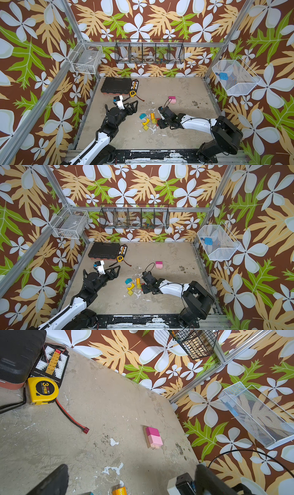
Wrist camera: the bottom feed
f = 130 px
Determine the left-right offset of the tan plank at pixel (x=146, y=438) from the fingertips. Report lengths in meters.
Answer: Roughly 0.059 meters right.
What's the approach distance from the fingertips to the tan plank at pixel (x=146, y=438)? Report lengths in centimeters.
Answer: About 30.2 centimeters along the axis.
